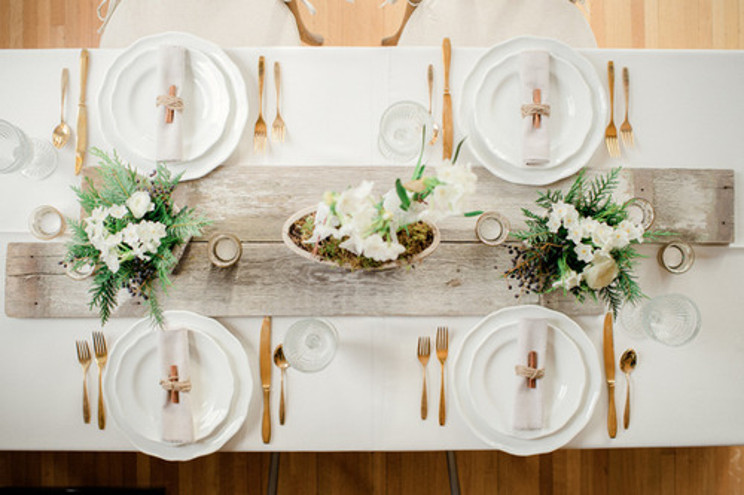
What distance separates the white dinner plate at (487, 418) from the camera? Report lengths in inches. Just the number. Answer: 42.9
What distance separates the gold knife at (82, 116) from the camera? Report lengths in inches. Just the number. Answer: 44.6
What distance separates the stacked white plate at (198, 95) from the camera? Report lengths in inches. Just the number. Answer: 44.4
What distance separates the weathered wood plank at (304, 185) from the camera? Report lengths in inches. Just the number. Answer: 44.4
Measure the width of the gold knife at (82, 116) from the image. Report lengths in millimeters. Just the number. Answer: 18
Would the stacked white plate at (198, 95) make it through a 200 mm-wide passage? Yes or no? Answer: No
